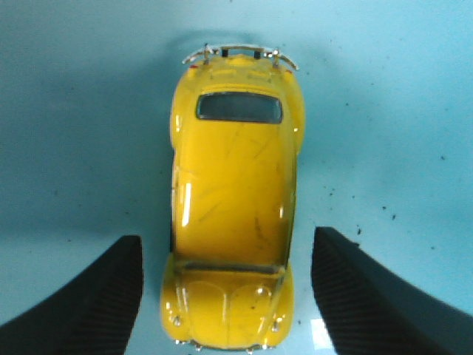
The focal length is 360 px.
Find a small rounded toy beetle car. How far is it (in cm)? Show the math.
Location: (239, 115)
Edges: (172, 194), (295, 201)
Size in pixels = sqrt((295 - 172)^2 + (201 - 194)^2) = 123 px
True size ≈ 3.9 cm
Depth = focal length * true size / size in pixels = 360 * 3.9 / 123 = 11.4 cm
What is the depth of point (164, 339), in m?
0.157
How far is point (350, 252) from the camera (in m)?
0.097
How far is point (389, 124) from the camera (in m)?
0.153
